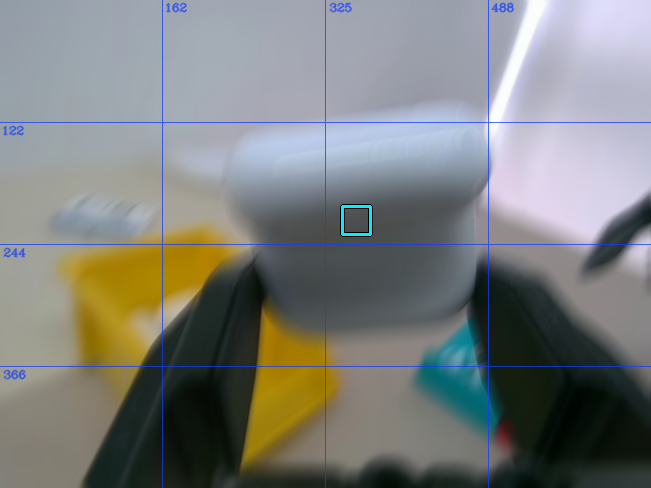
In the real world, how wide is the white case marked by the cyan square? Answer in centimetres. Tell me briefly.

Close to 4.8 centimeters.

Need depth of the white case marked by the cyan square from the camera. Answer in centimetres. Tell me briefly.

7.7 centimeters, roughly.

